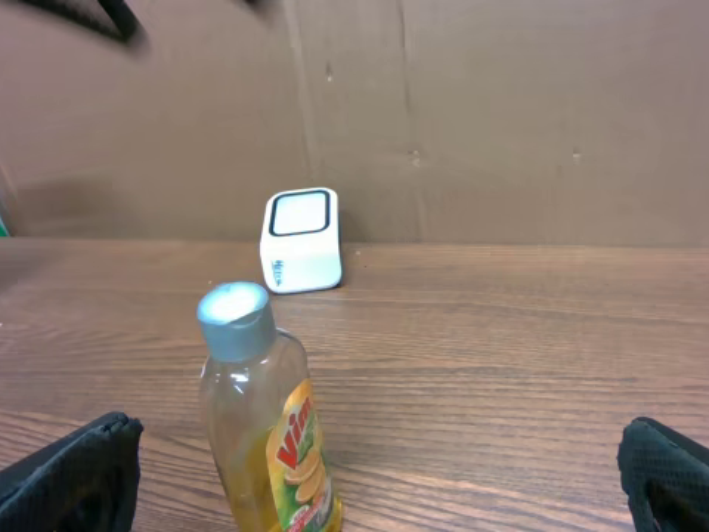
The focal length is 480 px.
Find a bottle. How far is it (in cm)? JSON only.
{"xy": [256, 398], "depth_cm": 21.2}
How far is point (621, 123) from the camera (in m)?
0.525
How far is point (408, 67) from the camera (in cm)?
56.4
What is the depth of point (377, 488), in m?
0.305
